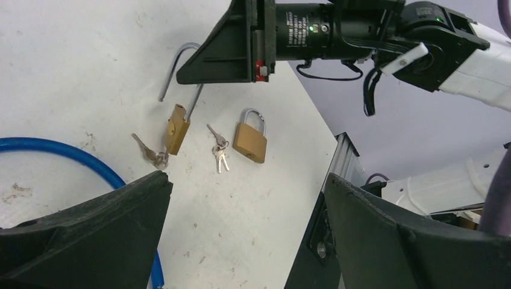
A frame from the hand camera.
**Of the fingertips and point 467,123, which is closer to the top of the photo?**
point 467,123

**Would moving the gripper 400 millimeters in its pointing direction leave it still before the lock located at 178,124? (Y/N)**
N

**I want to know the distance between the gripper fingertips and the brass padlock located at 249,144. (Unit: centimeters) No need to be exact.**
30

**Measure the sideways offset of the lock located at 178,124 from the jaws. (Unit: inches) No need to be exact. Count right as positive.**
-4

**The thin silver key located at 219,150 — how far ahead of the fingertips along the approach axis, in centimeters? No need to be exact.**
18

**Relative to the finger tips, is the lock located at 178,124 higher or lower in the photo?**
higher

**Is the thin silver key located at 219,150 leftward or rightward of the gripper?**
left

